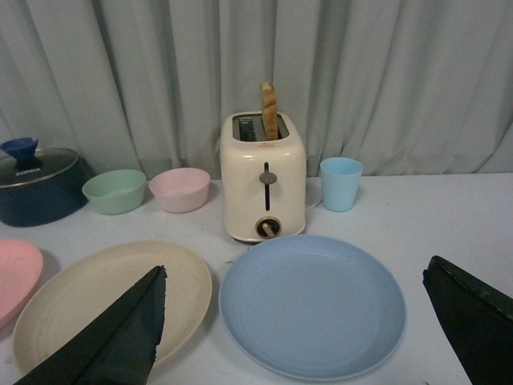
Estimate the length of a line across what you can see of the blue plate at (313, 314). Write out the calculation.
True size: about 21.8 cm
Opposite edges: (231, 267), (394, 348)
Apparent size = sqrt((394 - 231)^2 + (348 - 267)^2) = 182 px
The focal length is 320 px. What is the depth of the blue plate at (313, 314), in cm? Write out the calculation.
Depth = focal length * true size / apparent size = 320 * 21.8 / 182 = 38.3 cm
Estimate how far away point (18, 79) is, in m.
0.60
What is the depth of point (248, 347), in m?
0.35
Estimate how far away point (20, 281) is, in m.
0.47
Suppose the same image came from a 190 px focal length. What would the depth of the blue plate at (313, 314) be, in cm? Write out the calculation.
Depth = focal length * true size / apparent size = 190 * 21.8 / 182 = 22.8 cm
